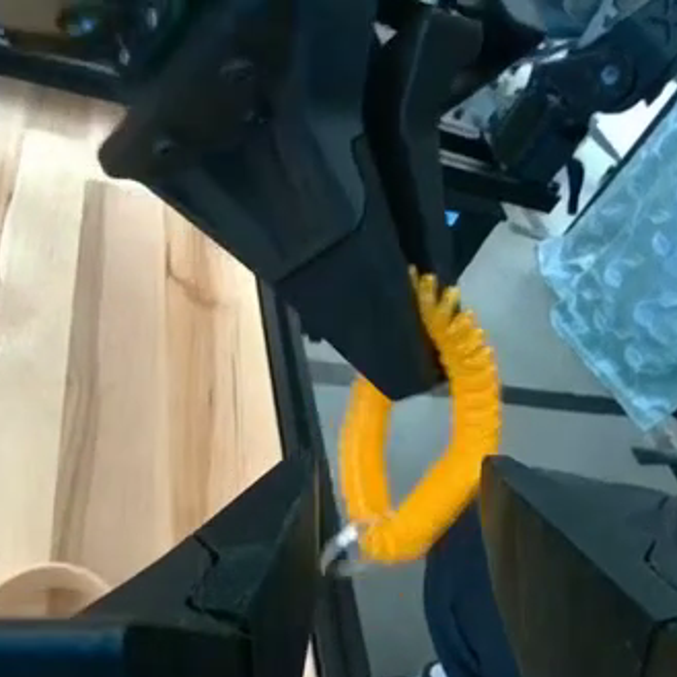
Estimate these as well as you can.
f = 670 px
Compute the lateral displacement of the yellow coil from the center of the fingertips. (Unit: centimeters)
0.6 centimeters right

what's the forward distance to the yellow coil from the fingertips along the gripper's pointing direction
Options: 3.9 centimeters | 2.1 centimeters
2.1 centimeters

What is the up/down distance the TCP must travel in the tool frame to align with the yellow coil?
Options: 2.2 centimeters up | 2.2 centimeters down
2.2 centimeters down

